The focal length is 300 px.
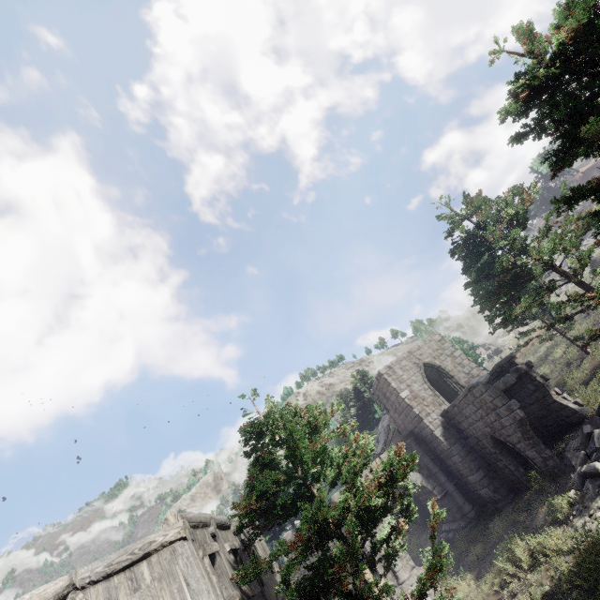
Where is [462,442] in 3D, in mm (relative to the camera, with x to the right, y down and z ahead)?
(10030, 8759, 18500)

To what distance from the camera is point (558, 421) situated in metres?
15.9

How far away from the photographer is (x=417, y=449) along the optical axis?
20516 millimetres

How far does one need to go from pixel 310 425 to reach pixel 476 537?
14172 mm

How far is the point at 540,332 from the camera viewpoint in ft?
132

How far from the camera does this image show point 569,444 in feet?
46.0

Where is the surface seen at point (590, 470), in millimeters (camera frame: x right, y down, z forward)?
(10435, 6119, 10789)

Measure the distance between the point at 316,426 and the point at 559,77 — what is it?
10826 millimetres

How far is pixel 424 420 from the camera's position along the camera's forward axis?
1934cm

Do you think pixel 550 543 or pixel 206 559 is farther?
pixel 550 543

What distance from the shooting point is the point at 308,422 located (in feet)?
30.9

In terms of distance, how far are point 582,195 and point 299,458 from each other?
946 centimetres

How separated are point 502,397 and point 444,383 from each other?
11.3 meters

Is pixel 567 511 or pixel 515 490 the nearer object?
pixel 567 511

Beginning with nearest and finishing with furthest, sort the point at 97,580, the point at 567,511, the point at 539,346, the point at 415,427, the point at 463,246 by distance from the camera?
the point at 97,580 → the point at 567,511 → the point at 463,246 → the point at 415,427 → the point at 539,346

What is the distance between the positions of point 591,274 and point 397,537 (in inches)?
1547

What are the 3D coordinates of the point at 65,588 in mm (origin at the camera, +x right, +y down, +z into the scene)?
(-4679, 5743, 5977)

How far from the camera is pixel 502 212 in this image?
1331cm

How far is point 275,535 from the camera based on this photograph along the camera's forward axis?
41062 millimetres

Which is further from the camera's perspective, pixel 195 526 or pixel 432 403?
pixel 432 403

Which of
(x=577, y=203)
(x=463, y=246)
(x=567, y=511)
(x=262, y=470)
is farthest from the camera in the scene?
(x=463, y=246)

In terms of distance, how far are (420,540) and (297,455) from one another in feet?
74.2

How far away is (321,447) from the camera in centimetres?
865
